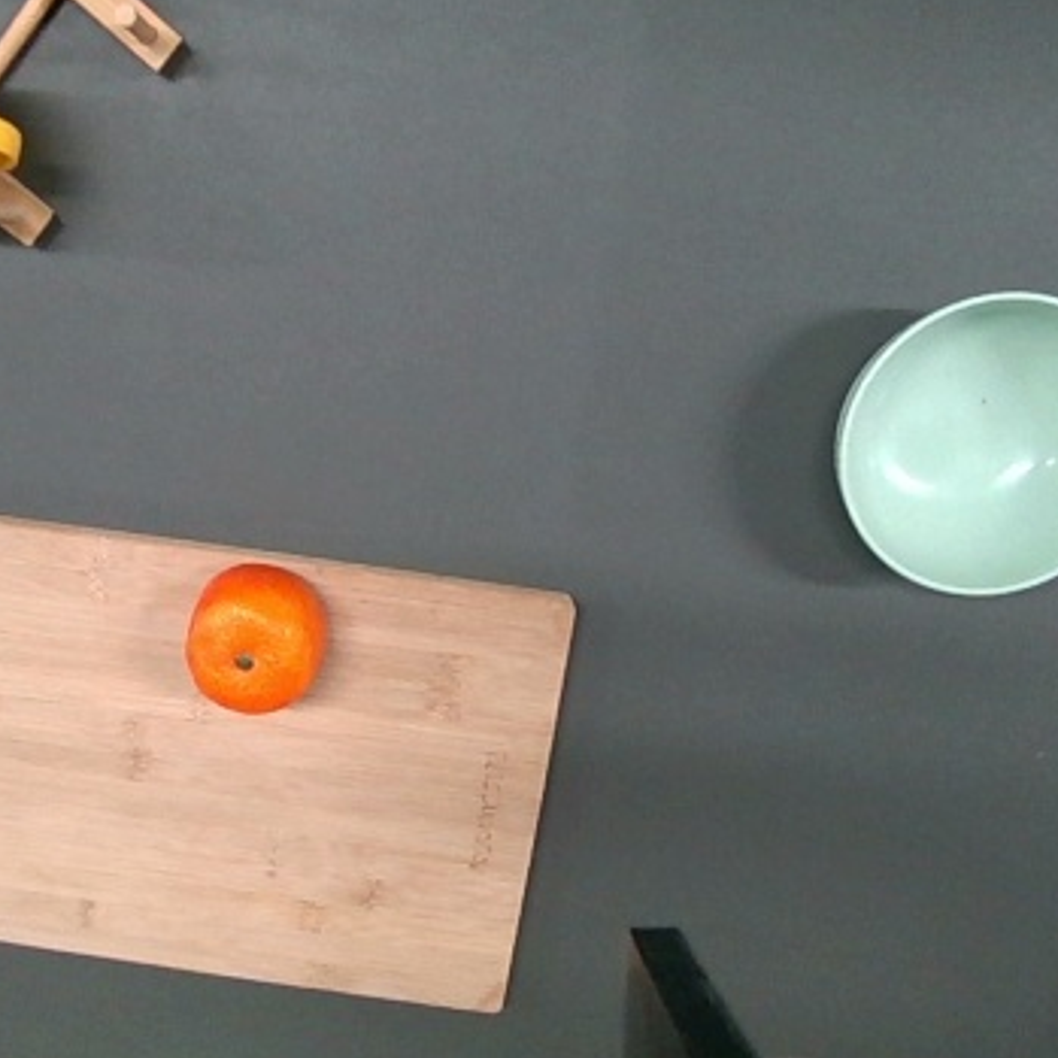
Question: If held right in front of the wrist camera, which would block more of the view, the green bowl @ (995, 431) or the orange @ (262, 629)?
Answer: the green bowl

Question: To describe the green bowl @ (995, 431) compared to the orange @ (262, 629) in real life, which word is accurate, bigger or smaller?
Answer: bigger

